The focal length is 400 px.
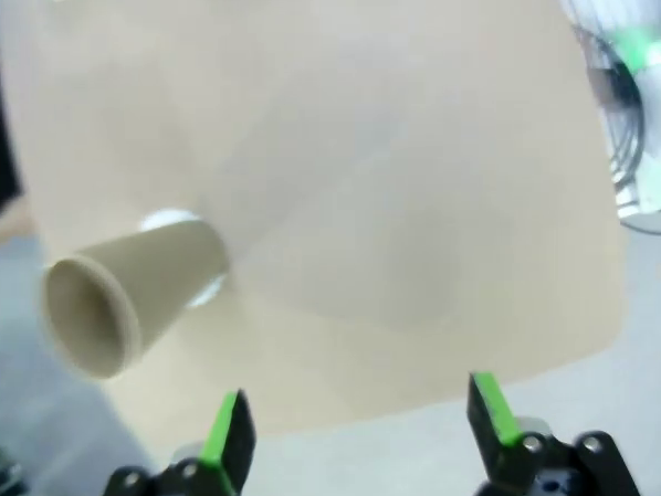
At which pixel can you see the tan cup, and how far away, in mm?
[128,295], 212 mm

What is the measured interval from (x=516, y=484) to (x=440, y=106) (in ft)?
0.932

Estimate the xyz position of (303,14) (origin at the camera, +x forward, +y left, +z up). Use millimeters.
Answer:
(297, 23, 194)

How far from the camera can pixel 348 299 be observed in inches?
13.92

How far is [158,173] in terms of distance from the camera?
351mm

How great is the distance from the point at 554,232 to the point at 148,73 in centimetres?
39.5

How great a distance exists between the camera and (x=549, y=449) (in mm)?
86

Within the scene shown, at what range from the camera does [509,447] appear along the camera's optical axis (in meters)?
0.089

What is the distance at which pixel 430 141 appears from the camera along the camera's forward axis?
0.309 meters

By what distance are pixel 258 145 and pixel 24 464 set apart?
2.238 meters

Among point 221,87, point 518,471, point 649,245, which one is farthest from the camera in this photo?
point 649,245

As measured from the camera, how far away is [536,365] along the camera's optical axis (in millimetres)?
345

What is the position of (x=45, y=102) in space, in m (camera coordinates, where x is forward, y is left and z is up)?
(0.351, 0.321, 0.165)

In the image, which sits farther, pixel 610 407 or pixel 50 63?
pixel 610 407

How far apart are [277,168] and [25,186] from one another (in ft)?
1.067

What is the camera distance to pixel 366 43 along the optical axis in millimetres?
296

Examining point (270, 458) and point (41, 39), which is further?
point (270, 458)

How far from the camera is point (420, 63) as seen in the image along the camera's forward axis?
0.294m
